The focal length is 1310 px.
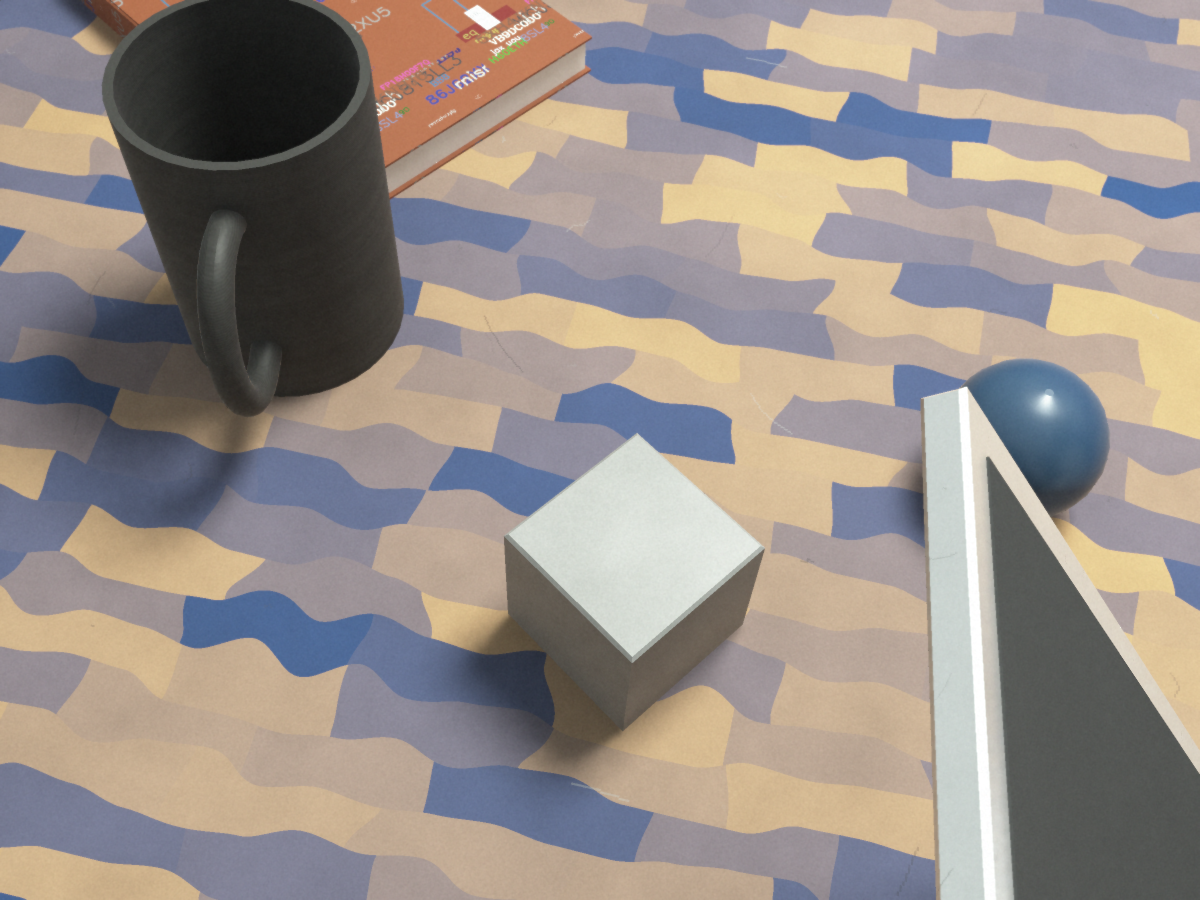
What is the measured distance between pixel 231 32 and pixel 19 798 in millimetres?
230

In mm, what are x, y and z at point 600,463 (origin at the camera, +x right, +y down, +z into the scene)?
(0, 4, 368)

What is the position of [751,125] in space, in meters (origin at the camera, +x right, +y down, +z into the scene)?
(0.059, -0.127, 0.515)

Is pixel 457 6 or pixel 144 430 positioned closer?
pixel 144 430

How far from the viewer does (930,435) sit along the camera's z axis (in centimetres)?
21.4

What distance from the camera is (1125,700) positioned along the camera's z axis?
10.47 inches

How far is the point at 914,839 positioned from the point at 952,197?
9.75 inches

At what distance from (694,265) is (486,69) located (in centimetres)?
11.4

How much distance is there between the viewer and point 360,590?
400mm

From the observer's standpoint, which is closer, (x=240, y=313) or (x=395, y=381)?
(x=240, y=313)

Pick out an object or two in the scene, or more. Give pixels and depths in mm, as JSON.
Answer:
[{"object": "block", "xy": [630, 578], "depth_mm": 349}]

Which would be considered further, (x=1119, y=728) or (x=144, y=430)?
(x=144, y=430)

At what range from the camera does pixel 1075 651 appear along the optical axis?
0.238 meters

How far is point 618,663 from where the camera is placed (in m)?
0.345

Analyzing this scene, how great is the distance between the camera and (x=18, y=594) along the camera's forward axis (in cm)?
39.5

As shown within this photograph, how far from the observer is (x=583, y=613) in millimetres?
344

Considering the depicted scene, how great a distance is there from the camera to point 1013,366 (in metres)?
0.398

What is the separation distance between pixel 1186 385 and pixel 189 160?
0.333m
